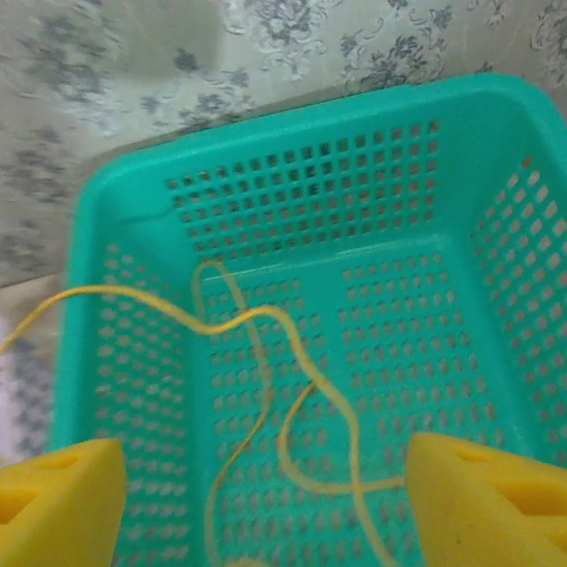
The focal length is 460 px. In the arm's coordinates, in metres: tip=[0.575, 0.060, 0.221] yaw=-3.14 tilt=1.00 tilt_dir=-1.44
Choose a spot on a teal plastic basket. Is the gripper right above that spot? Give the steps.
Teal plastic basket: pixel (441, 241)
Spot straight below the gripper: (335, 523)
Error right in the image ~ 0.090 m
Error up in the image ~ 0.172 m
Image right, in the arm's axes = (cos(yaw), sin(yaw)) = (cos(-3.14), sin(-3.14)) = (-1.000, -0.002)
Image up, in the arm's axes = (-sin(yaw), cos(yaw)) = (0.002, -1.000)
Move = error right * image right + error up * image up = 0.090 * (-1.000, -0.002) + 0.172 * (0.002, -1.000) = (-0.090, -0.172) m
Target = tip + move = (0.575, 0.060) + (-0.090, -0.172) = (0.485, -0.112) m
Distance to move = sqrt((-0.090)**2 + (-0.172)**2) = 0.194 m
Lined up (within 0.02 m)? 0.194 >= 0.02, so no
